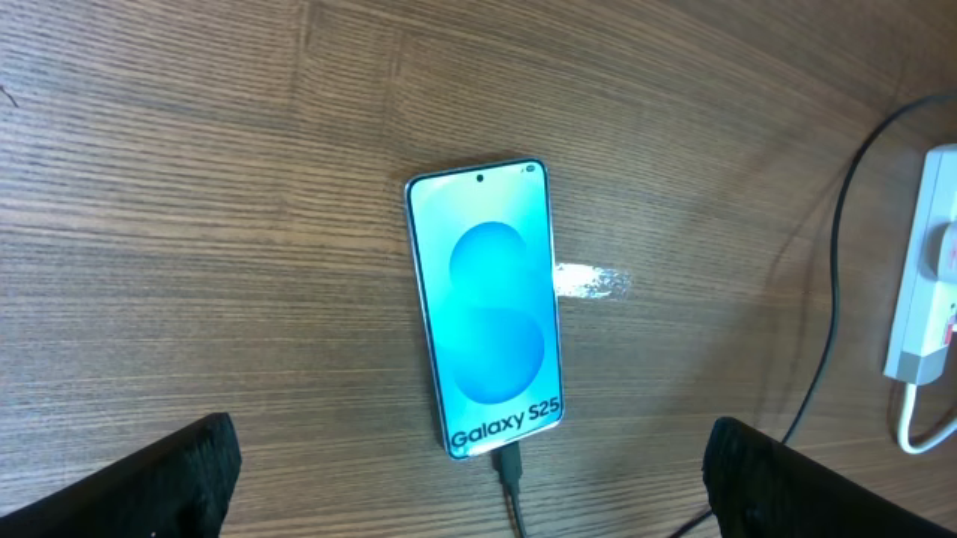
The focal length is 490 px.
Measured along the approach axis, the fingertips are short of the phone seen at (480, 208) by 14cm.
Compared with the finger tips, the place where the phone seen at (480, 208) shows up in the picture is higher.
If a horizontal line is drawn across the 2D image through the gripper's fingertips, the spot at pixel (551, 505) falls below it.
